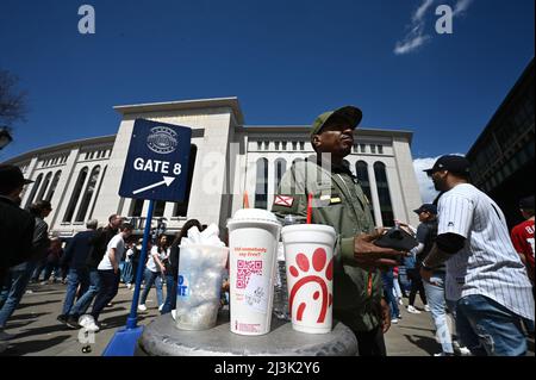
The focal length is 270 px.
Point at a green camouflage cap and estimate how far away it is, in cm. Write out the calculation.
Pixel: (340, 112)
Edge pixels: (312, 125), (361, 112)
Size in the image = sqrt((361 - 312)**2 + (125 - 112)**2) = 51 px
Real size ~ 22.8 cm
Distance = focal length * real size / size in the image = 270 * 22.8 / 51 = 120.7 cm
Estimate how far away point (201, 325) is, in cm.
64.7
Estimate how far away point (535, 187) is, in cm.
54.8
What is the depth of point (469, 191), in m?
0.912
